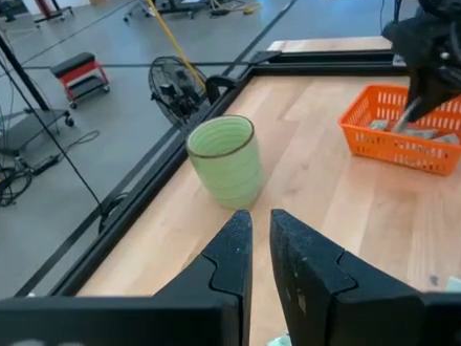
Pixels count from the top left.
Operator: Suppose another picture is butted against this photo's left edge. Is the orange bin located at (431, 156) nearer that shared border than the opposite edge?
Robot: no
Operator: If the image were rotated by two quarter turns, would the orange bin located at (431, 156) sit on the right or left?
Robot: left
